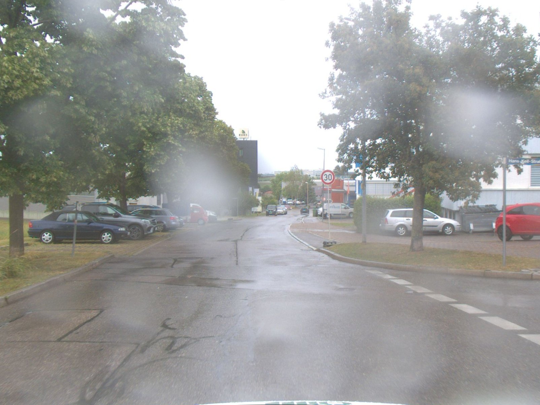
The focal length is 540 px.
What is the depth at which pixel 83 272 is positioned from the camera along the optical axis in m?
12.7

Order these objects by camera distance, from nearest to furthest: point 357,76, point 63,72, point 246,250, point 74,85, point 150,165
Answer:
1. point 63,72
2. point 74,85
3. point 357,76
4. point 246,250
5. point 150,165

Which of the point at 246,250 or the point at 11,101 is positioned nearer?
the point at 11,101

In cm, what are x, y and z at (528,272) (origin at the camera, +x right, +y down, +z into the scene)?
(549, 142, 1150)

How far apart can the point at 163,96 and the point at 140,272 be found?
501 centimetres

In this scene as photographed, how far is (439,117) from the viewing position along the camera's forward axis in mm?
13460

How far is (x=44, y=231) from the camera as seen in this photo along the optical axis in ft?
78.4

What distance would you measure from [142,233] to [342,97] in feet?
47.2

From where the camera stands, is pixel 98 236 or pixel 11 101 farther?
pixel 98 236

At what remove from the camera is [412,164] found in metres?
15.1

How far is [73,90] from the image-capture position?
13.3 meters

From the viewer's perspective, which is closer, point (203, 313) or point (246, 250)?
point (203, 313)

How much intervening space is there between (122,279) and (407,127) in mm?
8466

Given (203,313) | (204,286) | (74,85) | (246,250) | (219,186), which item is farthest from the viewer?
(219,186)

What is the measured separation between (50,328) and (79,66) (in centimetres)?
896

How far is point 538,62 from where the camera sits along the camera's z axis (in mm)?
14355

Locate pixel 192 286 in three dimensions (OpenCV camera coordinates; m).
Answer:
(-1.45, 1.50, 10.24)

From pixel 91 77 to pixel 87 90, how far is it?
3.11ft

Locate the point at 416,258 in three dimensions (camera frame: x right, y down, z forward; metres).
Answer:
(3.92, 1.44, 14.57)

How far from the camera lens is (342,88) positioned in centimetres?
1499

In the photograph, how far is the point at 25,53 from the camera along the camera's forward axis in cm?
1184

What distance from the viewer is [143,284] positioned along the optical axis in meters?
10.6

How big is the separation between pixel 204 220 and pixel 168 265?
107 ft
